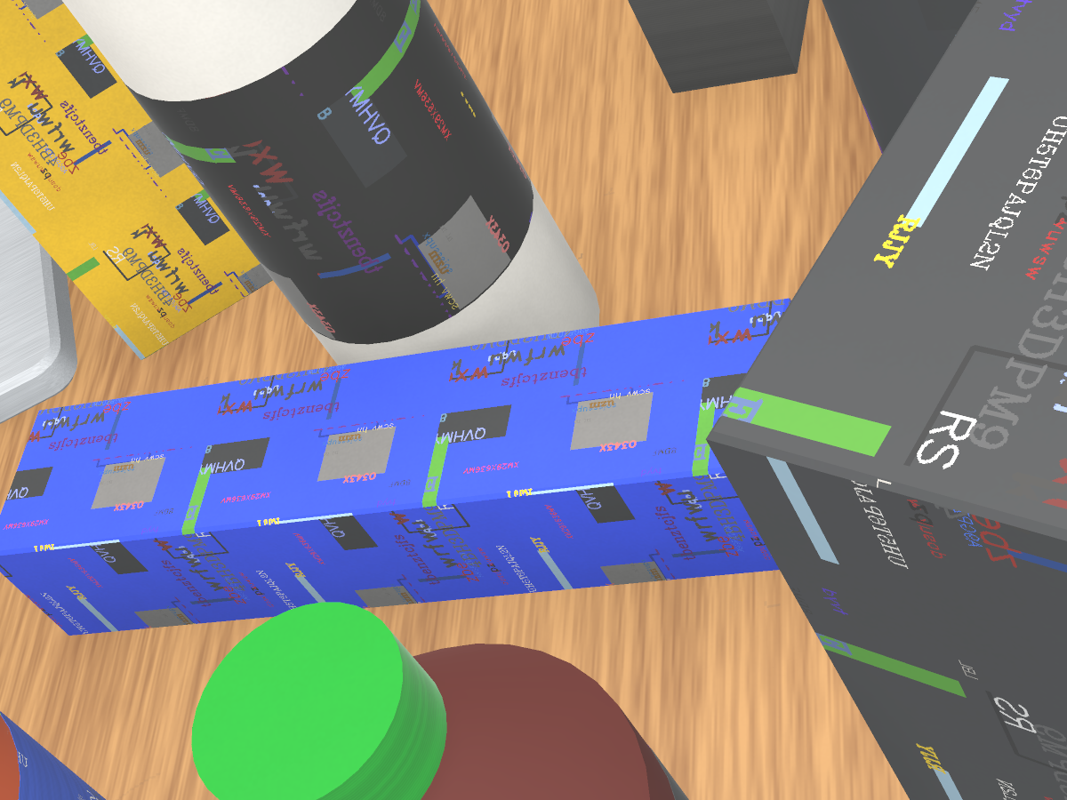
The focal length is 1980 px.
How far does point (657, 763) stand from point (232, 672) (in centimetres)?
6.5

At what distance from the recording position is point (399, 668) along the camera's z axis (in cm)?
24.7

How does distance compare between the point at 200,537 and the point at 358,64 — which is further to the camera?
the point at 200,537

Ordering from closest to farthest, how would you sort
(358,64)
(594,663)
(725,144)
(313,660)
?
(313,660), (358,64), (594,663), (725,144)

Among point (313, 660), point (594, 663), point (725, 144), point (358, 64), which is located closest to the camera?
point (313, 660)

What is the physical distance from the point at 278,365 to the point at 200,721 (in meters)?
0.25

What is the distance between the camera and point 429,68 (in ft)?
1.29

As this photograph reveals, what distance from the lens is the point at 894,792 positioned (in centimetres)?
35.9

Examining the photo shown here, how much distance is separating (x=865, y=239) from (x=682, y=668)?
0.600 feet

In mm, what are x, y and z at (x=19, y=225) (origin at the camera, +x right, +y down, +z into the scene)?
(-145, -49, 561)

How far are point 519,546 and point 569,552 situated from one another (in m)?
0.01

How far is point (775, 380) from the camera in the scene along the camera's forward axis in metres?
0.22

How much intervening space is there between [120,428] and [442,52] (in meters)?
0.12

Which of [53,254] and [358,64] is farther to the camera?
[53,254]

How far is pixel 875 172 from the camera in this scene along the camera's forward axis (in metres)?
0.23

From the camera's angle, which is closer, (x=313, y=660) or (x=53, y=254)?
(x=313, y=660)

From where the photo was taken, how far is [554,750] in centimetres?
26.5

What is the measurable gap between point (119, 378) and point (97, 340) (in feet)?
0.06

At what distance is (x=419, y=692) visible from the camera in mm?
249

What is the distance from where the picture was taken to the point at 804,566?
23.2 cm

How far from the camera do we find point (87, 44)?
0.46 metres

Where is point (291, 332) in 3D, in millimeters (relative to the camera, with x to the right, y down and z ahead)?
(-62, -17, 504)

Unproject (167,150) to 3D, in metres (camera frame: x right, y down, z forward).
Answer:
(-0.089, -0.061, 0.483)
